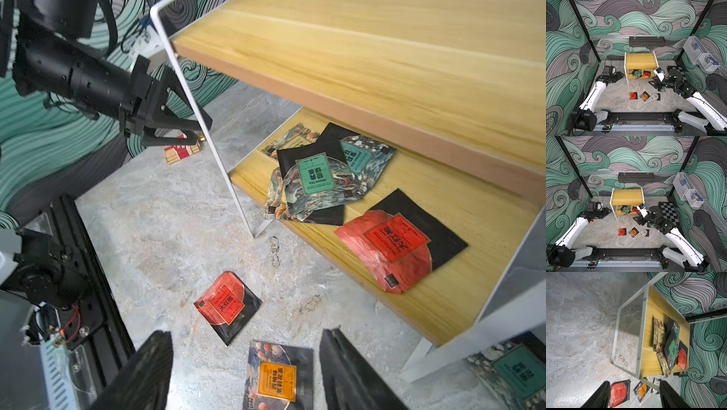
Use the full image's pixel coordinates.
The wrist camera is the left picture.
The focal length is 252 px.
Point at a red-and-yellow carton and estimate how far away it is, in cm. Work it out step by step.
Location: (182, 154)
Opposite edges: (165, 155), (200, 150)
Apparent size = sqrt((200 - 165)**2 + (155 - 150)**2) = 35 px
True size ~ 9.3 cm
Depth = focal length * true size / apparent size = 252 * 9.3 / 35 = 67.0 cm
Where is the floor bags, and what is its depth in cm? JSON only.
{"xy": [235, 316], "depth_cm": 40.0}
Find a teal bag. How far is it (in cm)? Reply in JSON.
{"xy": [523, 374], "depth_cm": 28.6}
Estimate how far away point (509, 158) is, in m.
0.088
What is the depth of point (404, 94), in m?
0.115
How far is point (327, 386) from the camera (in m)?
0.095
